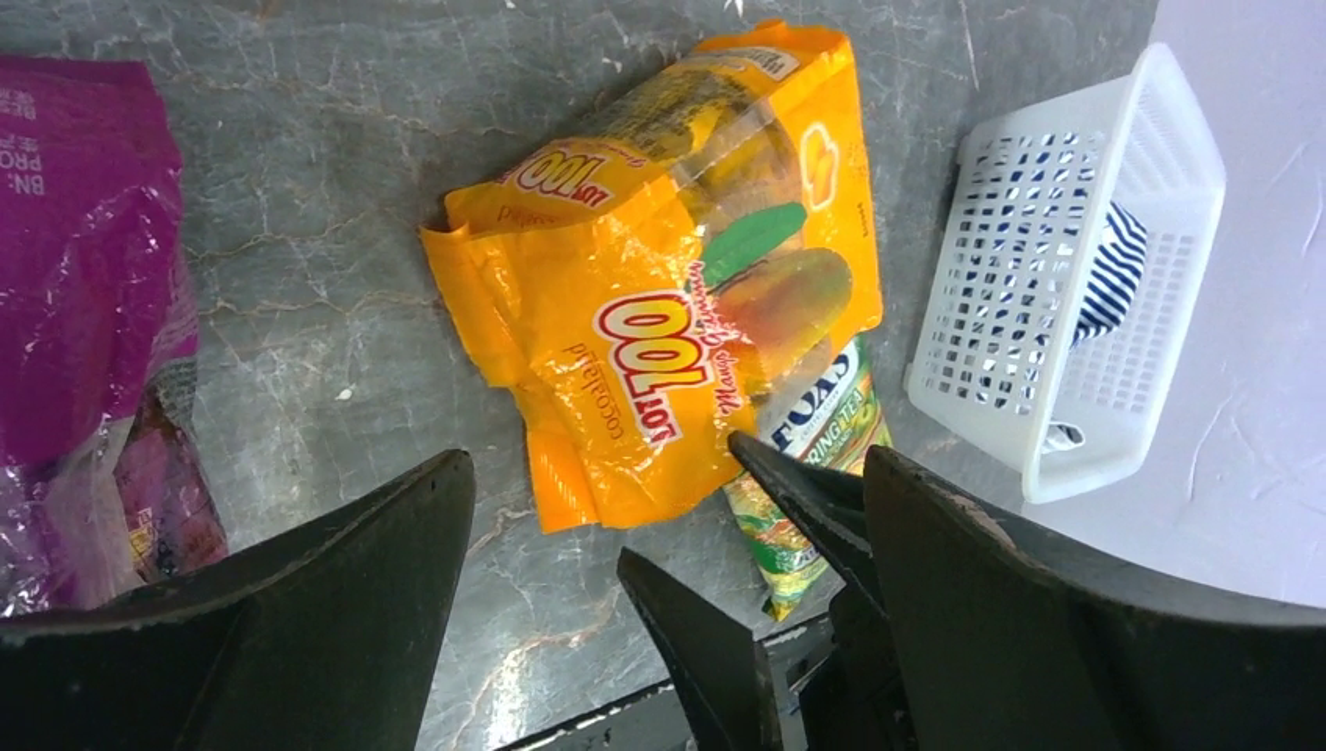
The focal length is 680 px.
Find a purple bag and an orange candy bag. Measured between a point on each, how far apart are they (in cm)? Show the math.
Purple bag: pixel (108, 512), depth: about 13.0 cm
Orange candy bag: pixel (655, 269), depth: about 19.4 cm
Gap in the image plane: about 12.0 cm
Depth gap = 19.4 - 13.0 = 6.4 cm
Straight-line distance = sqrt(gap in the image plane^2 + depth gap^2) = sqrt(12.0^2 + 6.4^2) = 13.6 cm
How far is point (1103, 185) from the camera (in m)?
0.348
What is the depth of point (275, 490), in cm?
20.4
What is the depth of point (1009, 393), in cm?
39.3
